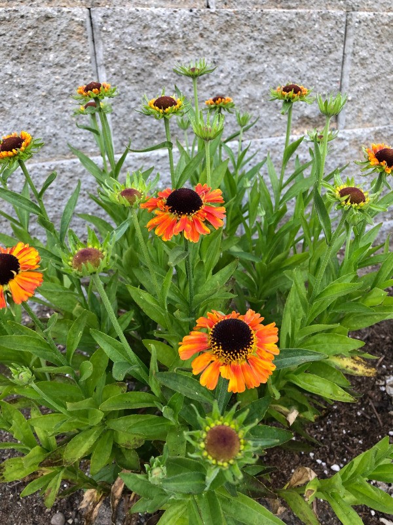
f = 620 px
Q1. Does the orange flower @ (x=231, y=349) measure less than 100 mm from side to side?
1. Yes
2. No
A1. 1. Yes

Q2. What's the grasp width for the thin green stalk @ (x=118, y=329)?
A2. 3 mm

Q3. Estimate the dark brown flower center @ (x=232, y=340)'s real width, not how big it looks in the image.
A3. 29 mm

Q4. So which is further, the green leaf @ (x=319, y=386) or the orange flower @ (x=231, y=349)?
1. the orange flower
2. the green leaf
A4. 2. the green leaf

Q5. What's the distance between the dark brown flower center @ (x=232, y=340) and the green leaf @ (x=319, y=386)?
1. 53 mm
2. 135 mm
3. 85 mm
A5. 2. 135 mm

